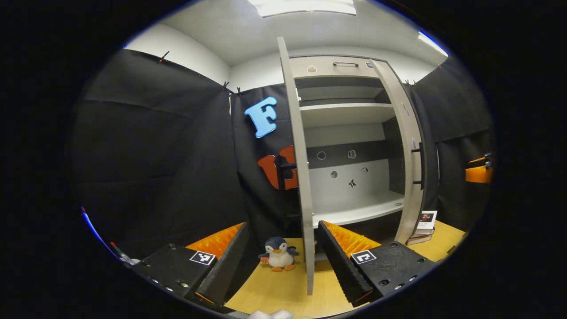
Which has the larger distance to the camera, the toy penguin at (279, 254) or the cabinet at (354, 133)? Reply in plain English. The cabinet.
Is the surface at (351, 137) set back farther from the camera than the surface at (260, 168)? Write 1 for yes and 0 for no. 0
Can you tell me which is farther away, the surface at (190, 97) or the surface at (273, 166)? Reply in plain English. The surface at (273, 166), by depth.
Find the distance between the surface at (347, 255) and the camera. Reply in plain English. Close to 74 mm.
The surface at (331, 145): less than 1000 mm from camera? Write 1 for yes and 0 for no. 1
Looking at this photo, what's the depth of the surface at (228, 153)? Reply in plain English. About 973 mm.
